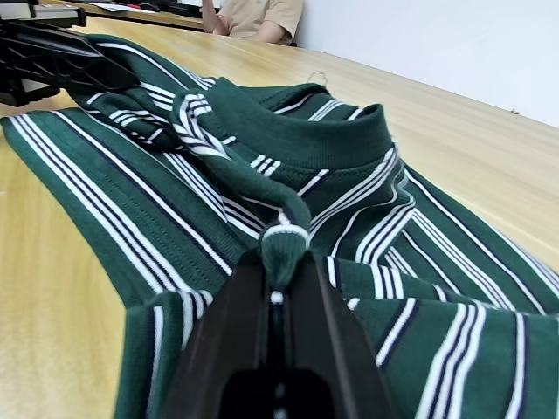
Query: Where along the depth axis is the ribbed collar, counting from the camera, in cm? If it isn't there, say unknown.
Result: ~12.9 centimeters
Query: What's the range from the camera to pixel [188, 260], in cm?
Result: ~12.6 centimeters
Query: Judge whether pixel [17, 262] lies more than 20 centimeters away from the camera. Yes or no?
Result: No
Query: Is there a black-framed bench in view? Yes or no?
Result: No
